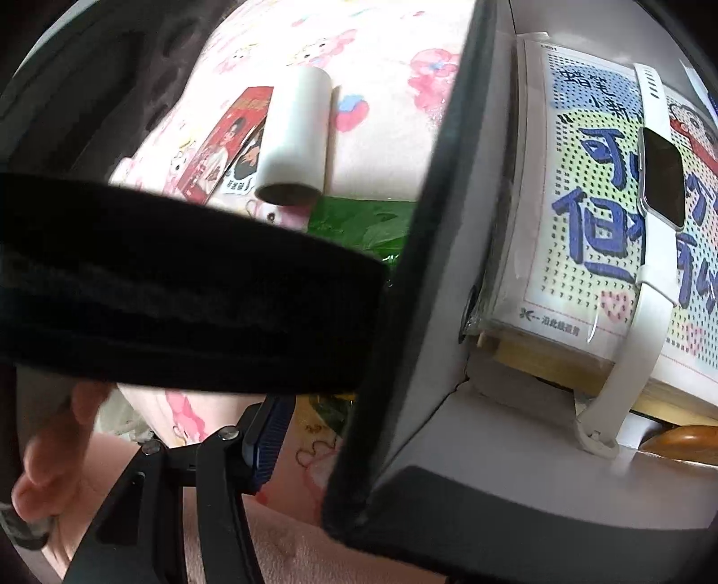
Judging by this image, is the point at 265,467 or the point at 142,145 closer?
the point at 265,467

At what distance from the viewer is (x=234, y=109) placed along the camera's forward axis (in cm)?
21.8

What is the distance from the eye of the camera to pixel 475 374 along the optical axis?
108 mm

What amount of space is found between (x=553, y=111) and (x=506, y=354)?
0.103 m

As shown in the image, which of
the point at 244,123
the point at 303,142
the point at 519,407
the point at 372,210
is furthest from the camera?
the point at 244,123

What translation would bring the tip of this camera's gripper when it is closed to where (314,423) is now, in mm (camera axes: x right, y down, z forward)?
(-23, 26, 9)

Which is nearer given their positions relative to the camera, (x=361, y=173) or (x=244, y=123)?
(x=361, y=173)

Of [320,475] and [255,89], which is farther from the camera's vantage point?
[255,89]

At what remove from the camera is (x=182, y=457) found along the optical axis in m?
0.063

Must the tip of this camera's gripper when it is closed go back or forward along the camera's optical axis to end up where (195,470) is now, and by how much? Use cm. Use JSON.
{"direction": "back", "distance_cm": 7.4}

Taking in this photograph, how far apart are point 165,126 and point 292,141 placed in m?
0.412

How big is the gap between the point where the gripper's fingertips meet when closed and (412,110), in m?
0.154

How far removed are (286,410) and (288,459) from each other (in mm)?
75

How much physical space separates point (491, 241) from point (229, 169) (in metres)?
0.221

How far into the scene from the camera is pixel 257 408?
88 mm

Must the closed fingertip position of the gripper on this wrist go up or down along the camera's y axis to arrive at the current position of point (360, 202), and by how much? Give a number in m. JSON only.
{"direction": "up", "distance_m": 0.087}

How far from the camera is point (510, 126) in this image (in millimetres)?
80

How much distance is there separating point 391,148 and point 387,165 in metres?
0.012

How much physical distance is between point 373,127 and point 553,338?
145 mm

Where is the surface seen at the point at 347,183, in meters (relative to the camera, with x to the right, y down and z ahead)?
(-0.005, -0.068, 0.143)

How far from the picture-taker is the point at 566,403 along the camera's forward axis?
0.089 metres

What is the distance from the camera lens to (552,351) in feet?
0.242

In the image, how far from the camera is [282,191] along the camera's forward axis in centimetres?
15.3

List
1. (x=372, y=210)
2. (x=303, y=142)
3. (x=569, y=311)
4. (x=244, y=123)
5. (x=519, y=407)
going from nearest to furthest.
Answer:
(x=569, y=311), (x=519, y=407), (x=372, y=210), (x=303, y=142), (x=244, y=123)

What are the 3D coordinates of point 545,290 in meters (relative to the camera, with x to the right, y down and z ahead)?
(0.059, -0.005, 0.072)

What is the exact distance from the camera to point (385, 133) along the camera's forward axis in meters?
0.136

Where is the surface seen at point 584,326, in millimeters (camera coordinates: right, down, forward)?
(71, 6, 64)
